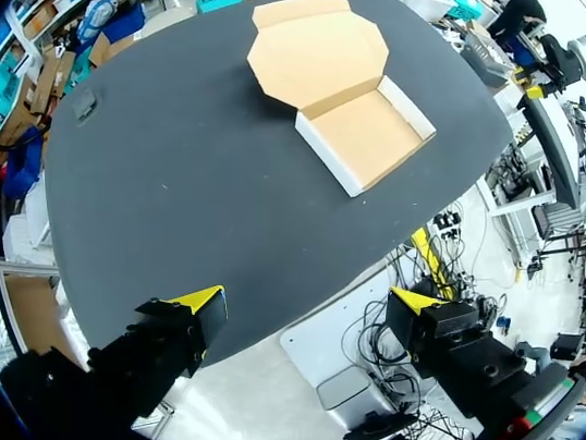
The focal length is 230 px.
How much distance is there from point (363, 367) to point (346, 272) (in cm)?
85.2

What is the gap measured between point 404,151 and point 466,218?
1.26 metres

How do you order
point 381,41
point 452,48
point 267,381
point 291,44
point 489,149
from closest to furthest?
point 291,44
point 381,41
point 489,149
point 452,48
point 267,381

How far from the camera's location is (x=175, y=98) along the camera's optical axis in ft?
1.06

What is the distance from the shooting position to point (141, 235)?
0.28 metres

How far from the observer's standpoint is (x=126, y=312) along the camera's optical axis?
0.853ft

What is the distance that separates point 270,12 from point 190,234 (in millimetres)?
338

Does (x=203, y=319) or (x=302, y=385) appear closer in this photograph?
(x=203, y=319)

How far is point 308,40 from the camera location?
264 millimetres

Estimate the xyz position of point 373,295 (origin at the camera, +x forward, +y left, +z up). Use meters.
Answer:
(0.952, -0.354, -0.345)

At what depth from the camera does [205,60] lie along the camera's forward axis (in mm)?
342

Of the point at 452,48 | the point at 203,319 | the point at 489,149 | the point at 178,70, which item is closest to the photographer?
the point at 203,319

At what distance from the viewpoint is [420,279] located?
98.3cm

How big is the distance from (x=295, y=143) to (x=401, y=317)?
29.5cm

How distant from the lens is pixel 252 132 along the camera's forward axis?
324 mm

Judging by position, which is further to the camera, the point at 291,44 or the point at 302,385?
the point at 302,385

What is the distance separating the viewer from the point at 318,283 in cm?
29.9

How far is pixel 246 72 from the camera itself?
34.3cm

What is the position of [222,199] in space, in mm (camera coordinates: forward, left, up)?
(304, 96, 27)

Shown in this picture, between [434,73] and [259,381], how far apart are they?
137.1 cm

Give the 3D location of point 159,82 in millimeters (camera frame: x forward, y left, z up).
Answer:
(326, 261, 256)

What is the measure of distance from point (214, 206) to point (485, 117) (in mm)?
667

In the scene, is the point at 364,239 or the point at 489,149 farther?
the point at 489,149
